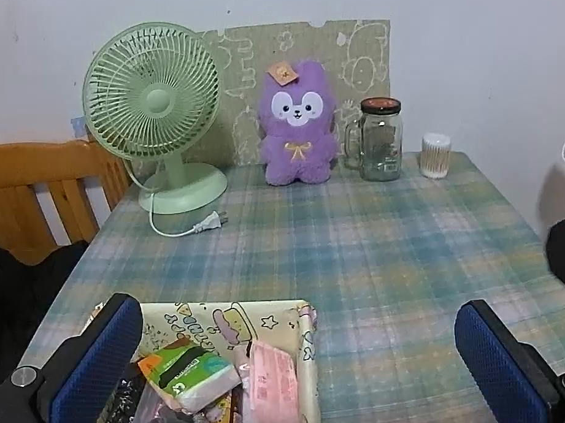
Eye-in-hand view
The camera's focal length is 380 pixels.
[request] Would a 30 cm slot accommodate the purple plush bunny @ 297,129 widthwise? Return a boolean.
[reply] true
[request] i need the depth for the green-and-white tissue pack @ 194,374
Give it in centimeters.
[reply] Its depth is about 24.4 cm.
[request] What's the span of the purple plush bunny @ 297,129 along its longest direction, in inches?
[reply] Approximately 8.5 in.
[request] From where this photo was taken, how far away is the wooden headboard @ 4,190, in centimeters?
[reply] Close to 75.5 cm.
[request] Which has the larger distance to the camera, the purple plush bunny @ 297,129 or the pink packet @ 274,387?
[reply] That would be the purple plush bunny.
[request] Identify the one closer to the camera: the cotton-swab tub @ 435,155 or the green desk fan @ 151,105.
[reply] It's the green desk fan.
